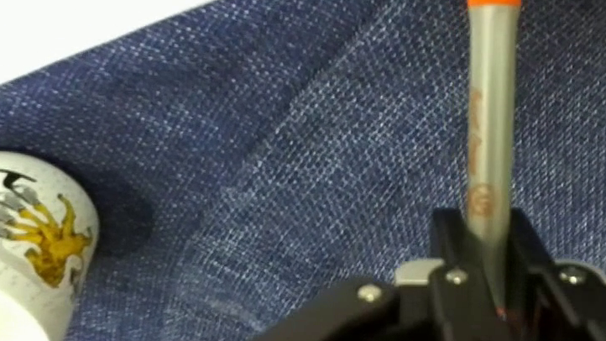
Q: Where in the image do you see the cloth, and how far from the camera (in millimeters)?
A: (x=326, y=156), 277 mm
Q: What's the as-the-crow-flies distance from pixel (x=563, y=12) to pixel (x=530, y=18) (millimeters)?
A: I get 15 mm.
